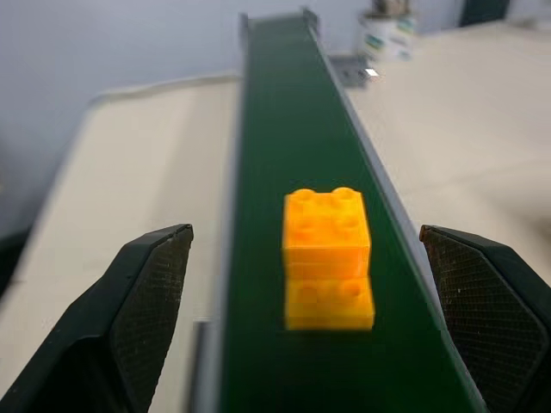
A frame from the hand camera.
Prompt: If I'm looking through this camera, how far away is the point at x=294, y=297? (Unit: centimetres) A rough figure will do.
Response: Roughly 12 centimetres from the viewpoint.

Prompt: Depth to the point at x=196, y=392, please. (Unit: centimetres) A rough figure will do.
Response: The camera is 11 centimetres from the point at x=196, y=392.

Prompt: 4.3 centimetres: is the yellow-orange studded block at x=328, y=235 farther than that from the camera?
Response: Yes

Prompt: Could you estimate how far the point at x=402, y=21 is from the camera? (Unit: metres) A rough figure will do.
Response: The depth is 0.50 metres.

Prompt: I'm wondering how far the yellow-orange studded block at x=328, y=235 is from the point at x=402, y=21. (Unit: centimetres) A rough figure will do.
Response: About 52 centimetres apart.

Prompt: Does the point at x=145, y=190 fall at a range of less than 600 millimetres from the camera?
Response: Yes

